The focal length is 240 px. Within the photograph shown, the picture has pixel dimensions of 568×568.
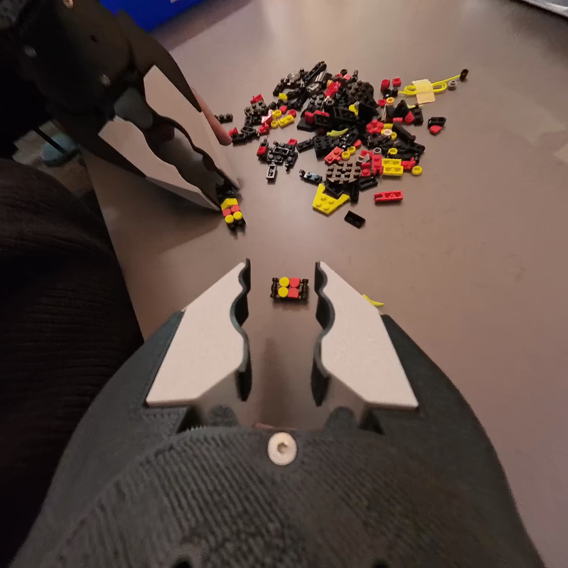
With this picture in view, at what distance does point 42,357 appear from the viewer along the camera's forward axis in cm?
14.8

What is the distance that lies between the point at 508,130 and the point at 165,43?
18.02 inches

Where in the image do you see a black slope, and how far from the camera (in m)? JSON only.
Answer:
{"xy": [354, 219], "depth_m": 0.205}

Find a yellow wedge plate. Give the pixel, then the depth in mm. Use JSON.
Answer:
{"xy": [329, 201], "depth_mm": 210}

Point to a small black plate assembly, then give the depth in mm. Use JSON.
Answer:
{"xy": [289, 288], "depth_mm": 189}

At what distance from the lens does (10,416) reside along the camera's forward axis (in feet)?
0.44

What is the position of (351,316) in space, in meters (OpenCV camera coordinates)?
(0.026, 0.012, 0.091)

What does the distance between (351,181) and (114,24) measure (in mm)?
200

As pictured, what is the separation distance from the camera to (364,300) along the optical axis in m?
0.10

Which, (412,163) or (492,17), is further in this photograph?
(492,17)

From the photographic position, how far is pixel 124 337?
0.619ft

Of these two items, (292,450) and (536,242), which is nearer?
(292,450)

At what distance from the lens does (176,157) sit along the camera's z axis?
266 mm

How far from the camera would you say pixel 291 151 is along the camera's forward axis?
237 mm

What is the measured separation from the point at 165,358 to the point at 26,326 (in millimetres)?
142

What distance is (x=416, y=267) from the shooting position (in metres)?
0.18

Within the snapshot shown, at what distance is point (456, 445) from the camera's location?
0.177 feet

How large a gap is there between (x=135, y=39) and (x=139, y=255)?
0.16 metres

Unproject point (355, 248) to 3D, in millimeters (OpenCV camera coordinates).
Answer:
(59, -30, 197)

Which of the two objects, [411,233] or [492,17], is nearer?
[411,233]
